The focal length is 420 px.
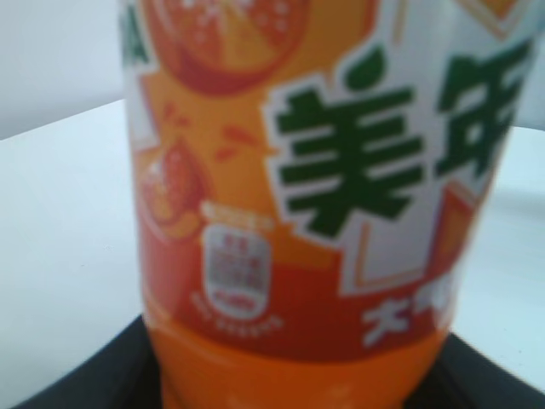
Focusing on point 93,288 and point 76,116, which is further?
point 76,116

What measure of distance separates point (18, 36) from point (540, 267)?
61.9cm

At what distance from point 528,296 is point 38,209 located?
38.3cm

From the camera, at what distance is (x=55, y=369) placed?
21.9 centimetres

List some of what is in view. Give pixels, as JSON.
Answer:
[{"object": "label", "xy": [341, 169]}]

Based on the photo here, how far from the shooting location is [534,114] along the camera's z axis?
58.7cm

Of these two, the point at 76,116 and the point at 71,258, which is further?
the point at 76,116

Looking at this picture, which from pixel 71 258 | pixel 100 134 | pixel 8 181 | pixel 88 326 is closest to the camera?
pixel 88 326

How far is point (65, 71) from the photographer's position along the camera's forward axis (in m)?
0.612

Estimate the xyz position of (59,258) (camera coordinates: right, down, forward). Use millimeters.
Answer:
(-151, 48, 298)

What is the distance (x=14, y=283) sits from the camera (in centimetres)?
27.4

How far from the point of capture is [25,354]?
0.226 metres

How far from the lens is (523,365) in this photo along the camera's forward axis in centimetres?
24.0

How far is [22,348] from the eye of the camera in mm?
228

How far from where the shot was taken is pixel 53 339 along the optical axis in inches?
9.26

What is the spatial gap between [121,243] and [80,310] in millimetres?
72

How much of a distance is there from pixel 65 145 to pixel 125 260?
9.59 inches

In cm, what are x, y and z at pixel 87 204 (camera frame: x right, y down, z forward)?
(-16.1, 1.2, 36.7)
